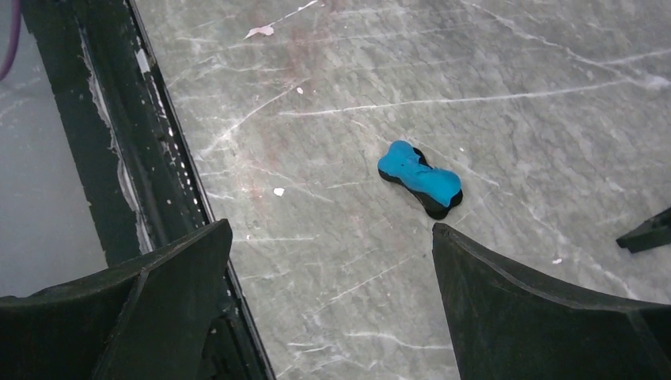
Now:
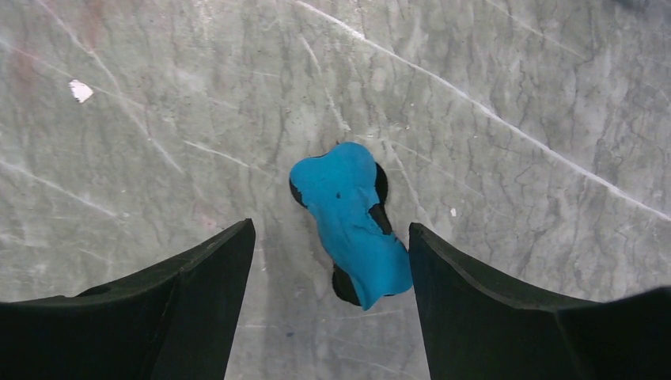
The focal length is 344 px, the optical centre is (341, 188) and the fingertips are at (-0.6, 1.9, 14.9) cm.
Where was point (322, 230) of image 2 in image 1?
[405, 182]
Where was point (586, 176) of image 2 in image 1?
[511, 98]
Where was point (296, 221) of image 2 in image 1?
[393, 194]
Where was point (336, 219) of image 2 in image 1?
[407, 174]
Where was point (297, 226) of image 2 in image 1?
[394, 196]
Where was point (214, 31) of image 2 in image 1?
[318, 138]
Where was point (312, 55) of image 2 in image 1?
[359, 124]
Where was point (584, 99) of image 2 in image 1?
[482, 71]
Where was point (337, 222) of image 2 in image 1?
[408, 176]
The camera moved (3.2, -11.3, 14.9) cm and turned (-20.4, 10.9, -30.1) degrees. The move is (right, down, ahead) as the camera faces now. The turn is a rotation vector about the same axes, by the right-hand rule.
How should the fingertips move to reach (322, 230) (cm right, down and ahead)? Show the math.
Same point in image 1: (405, 182)
Lens distortion: small
Corrected for the turn = (405, 182) rotated by (20.4, -10.9, 30.1) degrees = (370, 78)
Shift in y = 78 − 230 = -152 px
Pixels from centre = 78 − 188 = -110 px
Depth = (focal length × move down − pixels from centre × move ahead) ÷ shift = (344 × (-11.3) − (-110) × 14.9) ÷ (-152) = (-3887.2 − (-1639)) ÷ (-152) = -2248.2 ÷ (-152) = 14.8 cm
Right of the camera = (x − centre x) × depth ÷ focal length = (322 − 341) × 14.8 ÷ 344 = -0.8 cm
Down from the camera = (y − centre y) × depth ÷ focal length = (230 − 188) × 14.8 ÷ 344 = 1.8 cm
From the fingertips = (right, down, depth) − fingertips = (-0.8, 1.8, 14.8) − (-0.6, 1.9, 14.9) = (-0.2, -0.1, -0.1) cm
Would closing now pinch that exact spot? yes
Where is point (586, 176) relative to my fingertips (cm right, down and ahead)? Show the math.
Same point in image 1: (511, 98)
Lens distortion: small
Corrected for the turn = (511, 98) rotated by (20.4, -10.9, 30.1) degrees = (506, 60)
Shift in y = 60 − 176 = -116 px
Pixels from centre = 60 − 188 = -128 px
Depth = (focal length × move down − pixels from centre × move ahead) ÷ shift = (344 × (-11.3) − (-128) × 14.9) ÷ (-116) = (-3887.2 − (-1907.2)) ÷ (-116) = -1980 ÷ (-116) = 17.1 cm
Right of the camera = (x − centre x) × depth ÷ focal length = (586 − 341) × 17.1 ÷ 344 = 12.2 cm
Down from the camera = (y − centre y) × depth ÷ focal length = (176 − 188) × 17.1 ÷ 344 = -0.6 cm
From the fingertips = (right, down, depth) − fingertips = (12.2, -0.6, 17.1) − (-0.6, 1.9, 14.9) = (12.8, -2.5, 2.2) cm
Would closing now pinch that exact spot? no
